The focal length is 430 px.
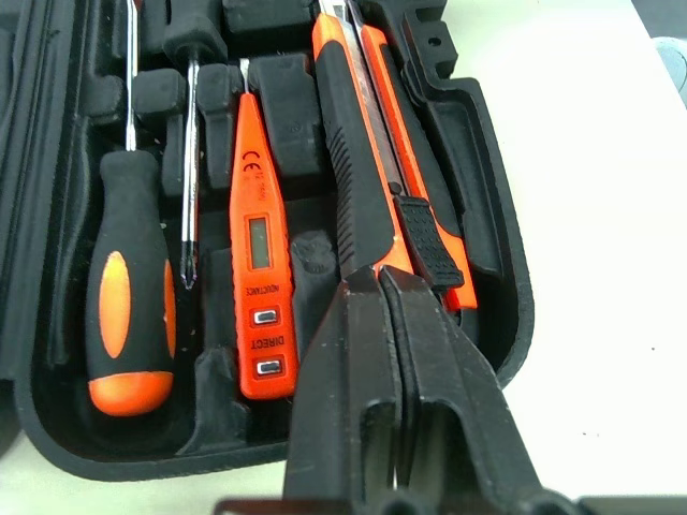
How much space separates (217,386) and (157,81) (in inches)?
4.41

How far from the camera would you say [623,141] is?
0.164 metres

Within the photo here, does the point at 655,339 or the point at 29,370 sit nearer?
the point at 29,370

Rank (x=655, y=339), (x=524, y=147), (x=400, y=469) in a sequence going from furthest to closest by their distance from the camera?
(x=524, y=147)
(x=655, y=339)
(x=400, y=469)

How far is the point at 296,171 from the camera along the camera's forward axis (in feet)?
0.466

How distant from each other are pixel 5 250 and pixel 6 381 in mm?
38

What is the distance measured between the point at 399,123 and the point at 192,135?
0.234ft

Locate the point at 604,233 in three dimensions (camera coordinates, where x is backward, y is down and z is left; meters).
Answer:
(-0.150, -0.010, -0.092)

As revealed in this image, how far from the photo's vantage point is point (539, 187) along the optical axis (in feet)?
0.514

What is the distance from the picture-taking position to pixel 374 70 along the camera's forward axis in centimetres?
15.5

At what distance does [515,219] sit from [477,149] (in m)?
0.029

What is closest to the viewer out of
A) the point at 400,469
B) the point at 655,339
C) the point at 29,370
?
the point at 400,469

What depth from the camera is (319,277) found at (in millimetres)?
127

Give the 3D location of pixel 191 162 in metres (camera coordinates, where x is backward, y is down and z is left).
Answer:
(-0.142, -0.033, 0.052)

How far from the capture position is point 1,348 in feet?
0.374

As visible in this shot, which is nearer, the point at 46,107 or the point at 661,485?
the point at 661,485

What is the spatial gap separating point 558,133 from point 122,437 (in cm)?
18.2

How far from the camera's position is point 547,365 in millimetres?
133

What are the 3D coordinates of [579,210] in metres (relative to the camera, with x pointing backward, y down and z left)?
(-0.153, -0.018, -0.085)

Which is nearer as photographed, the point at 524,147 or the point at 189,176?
the point at 189,176

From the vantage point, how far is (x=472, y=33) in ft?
0.606

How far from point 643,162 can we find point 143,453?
195mm

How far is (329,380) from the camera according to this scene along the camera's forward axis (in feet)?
0.205
